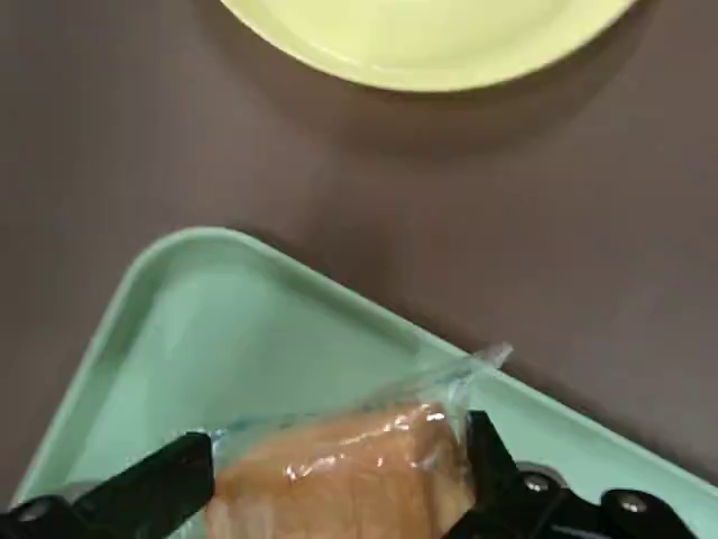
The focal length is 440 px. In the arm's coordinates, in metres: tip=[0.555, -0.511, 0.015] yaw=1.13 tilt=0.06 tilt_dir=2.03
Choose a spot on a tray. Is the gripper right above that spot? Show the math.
Tray: pixel (215, 326)
Spot straight below the gripper: (337, 417)
Gap right in the image ≈ -0.047 m
Gap up in the image ≈ 0.031 m
Image right, in the arm's axes = (cos(yaw), sin(yaw)) = (cos(1.13), sin(1.13)) = (0.427, 0.904)
Image up, in the arm's axes = (-sin(yaw), cos(yaw)) = (-0.904, 0.427)
Move = gap right × image right + gap up × image up = -0.047 × (0.427, 0.904) + 0.031 × (-0.904, 0.427) = (-0.048, -0.029) m
Target = tip + move = (0.555, -0.511) + (-0.048, -0.029) = (0.507, -0.540) m
Length of the move = √((-0.048)² + (-0.029)²) = 0.056 m
Lined up (within 0.02 m)? 0.056 ≥ 0.02, so no
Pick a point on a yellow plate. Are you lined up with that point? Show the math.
Yellow plate: pixel (417, 45)
Spot straight below the gripper: (337, 417)
Gap right in the image ≈ 0.029 m
Gap up in the image ≈ 0.133 m
Image right, in the arm's axes = (cos(yaw), sin(yaw)) = (cos(1.13), sin(1.13)) = (0.427, 0.904)
Image up, in the arm's axes = (-sin(yaw), cos(yaw)) = (-0.904, 0.427)
Move = gap right × image right + gap up × image up = 0.029 × (0.427, 0.904) + 0.133 × (-0.904, 0.427) = (-0.108, 0.083) m
Target = tip + move = (0.555, -0.511) + (-0.108, 0.083) = (0.447, -0.428) m
Length of the move = √((-0.108)² + 0.083²) = 0.136 m
Lined up (within 0.02 m)? 0.136 ≥ 0.02, so no
